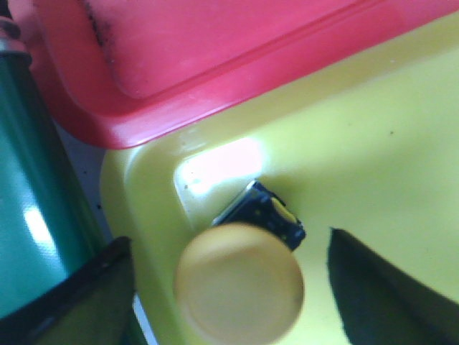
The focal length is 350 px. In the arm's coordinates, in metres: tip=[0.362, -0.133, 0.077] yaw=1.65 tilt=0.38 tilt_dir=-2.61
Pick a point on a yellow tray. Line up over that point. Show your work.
Yellow tray: at (372, 144)
Where the gripper would land: (233, 260)
Gap right in the picture ≈ 0.057 m
Gap up in the picture ≈ 0.039 m
Picture right, in the arm's axes = (cos(yaw), sin(yaw)) = (cos(1.65), sin(1.65)) = (-0.079, 0.997)
Picture up, in the arm's axes = (-sin(yaw), cos(yaw)) = (-0.997, -0.079)
Move = gap right × picture right + gap up × picture up = 0.057 × (-0.079, 0.997) + 0.039 × (-0.997, -0.079) = (-0.043, 0.054) m
Target = tip + move = (0.362, -0.133) + (-0.043, 0.054) = (0.319, -0.079) m
Distance to move = √((-0.043)² + 0.054²) = 0.069 m
Lined up already (within 0.02 m)? 0.069 ≥ 0.02, so no
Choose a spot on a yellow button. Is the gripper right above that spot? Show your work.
Yellow button: at (241, 280)
Where the gripper would land: (233, 260)
Gap right in the picture ≈ 0.005 m
Gap up in the picture ≈ -0.001 m
Picture right, in the arm's axes = (cos(yaw), sin(yaw)) = (cos(1.65), sin(1.65)) = (-0.079, 0.997)
Picture up, in the arm's axes = (-sin(yaw), cos(yaw)) = (-0.997, -0.079)
Move = gap right × picture right + gap up × picture up = 0.005 × (-0.079, 0.997) + (-0.001) × (-0.997, -0.079) = (0.001, 0.005) m
Target = tip + move = (0.362, -0.133) + (0.001, 0.005) = (0.363, -0.128) m
Distance to move = √(0.001² + 0.005²) = 0.005 m
Lined up (within 0.02 m)? 0.005 < 0.02, so yes
